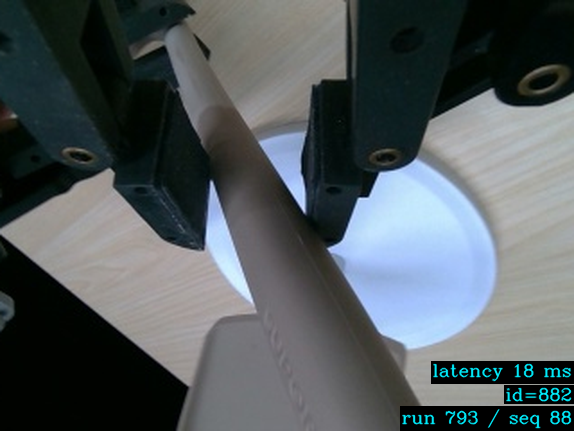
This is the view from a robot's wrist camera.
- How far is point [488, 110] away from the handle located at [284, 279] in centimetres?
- ~16.1 cm
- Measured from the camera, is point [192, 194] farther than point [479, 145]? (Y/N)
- N
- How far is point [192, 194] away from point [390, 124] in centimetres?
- ~5.3 cm
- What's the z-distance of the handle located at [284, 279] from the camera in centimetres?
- ~8.3 cm
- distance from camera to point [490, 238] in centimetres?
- ~22.6 cm
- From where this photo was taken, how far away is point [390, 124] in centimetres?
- ~6.5 cm
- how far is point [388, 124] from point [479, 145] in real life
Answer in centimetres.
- ~16.4 cm
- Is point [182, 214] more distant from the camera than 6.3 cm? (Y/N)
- Y
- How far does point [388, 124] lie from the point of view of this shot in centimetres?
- ~6.5 cm
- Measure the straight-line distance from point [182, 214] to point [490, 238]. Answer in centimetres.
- ~19.7 cm
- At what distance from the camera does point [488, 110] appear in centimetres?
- ~19.1 cm
